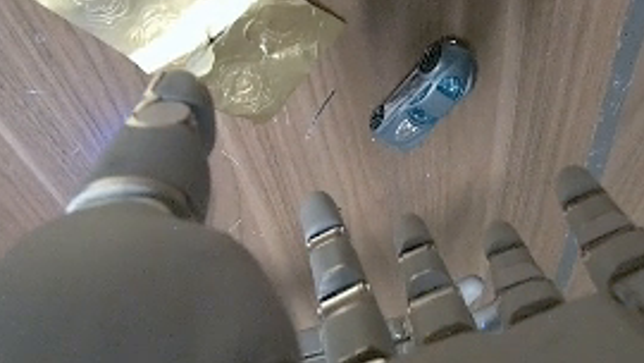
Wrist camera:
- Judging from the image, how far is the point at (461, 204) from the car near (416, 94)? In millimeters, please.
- 133mm
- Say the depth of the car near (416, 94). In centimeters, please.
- 30.3cm
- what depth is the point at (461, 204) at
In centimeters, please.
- 40.7cm
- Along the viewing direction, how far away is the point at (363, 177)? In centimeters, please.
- 36.7cm
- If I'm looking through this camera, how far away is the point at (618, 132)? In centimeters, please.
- 37.6cm
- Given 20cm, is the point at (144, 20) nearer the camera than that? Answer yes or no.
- no
